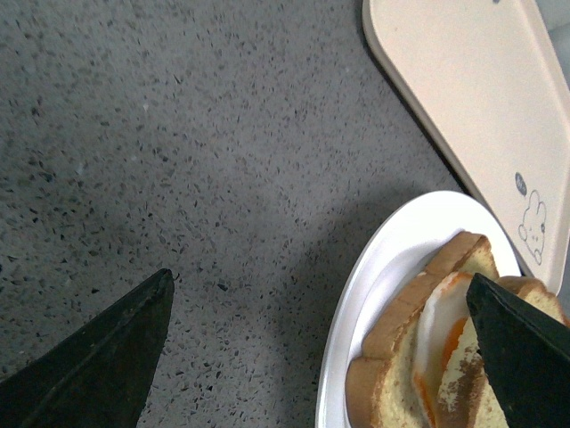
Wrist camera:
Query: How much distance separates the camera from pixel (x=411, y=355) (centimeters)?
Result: 19.7 centimeters
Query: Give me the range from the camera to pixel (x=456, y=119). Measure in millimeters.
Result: 288 millimeters
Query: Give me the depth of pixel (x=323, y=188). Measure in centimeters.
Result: 19.6 centimeters
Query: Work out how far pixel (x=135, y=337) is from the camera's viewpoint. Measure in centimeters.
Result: 7.9 centimeters
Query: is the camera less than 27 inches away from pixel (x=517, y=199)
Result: yes
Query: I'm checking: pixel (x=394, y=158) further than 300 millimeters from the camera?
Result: no
